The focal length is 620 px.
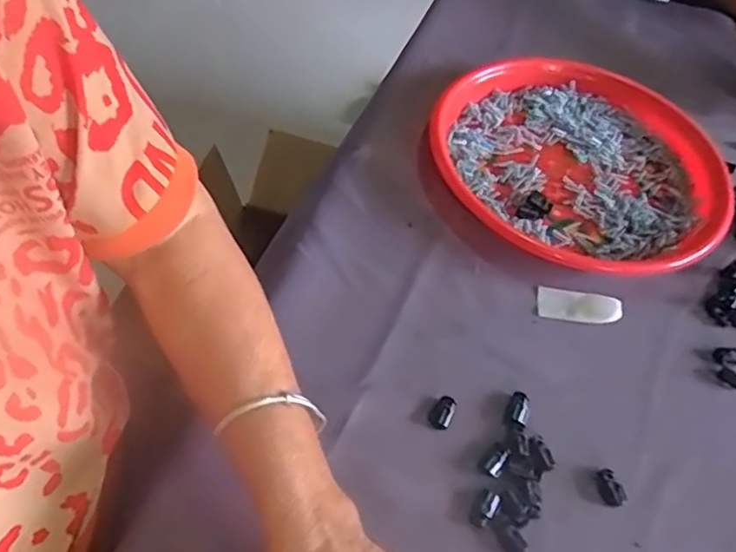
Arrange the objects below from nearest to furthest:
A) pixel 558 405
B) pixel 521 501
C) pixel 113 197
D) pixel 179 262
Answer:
pixel 113 197 < pixel 179 262 < pixel 521 501 < pixel 558 405

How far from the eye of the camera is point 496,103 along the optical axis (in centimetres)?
57.1

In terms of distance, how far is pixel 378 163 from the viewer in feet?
1.68

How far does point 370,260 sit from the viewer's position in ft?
1.48

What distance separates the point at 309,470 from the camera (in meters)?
0.29

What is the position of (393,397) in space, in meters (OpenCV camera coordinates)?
(0.016, 0.076, 0.391)

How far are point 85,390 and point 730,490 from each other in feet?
1.23

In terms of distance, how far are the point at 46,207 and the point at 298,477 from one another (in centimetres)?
16.5

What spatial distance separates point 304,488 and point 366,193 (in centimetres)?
26.5

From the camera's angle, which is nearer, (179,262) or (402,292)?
(179,262)

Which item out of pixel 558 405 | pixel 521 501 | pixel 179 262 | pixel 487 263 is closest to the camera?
pixel 179 262

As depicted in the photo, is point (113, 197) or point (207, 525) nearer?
point (113, 197)

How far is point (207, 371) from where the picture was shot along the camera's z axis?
12.09 inches

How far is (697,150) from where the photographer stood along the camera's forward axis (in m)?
0.55

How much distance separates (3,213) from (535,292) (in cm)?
34.7

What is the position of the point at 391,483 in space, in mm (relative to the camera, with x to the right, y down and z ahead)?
(14, 120, 359)

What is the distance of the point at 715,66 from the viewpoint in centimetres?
66.3

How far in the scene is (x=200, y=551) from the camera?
1.055 ft

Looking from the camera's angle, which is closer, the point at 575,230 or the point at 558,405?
the point at 558,405

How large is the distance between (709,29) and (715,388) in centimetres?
45.6

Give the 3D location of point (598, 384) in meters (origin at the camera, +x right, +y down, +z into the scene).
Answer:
(0.151, 0.072, 0.416)

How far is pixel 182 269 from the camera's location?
0.31 metres

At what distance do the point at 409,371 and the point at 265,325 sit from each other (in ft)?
0.40
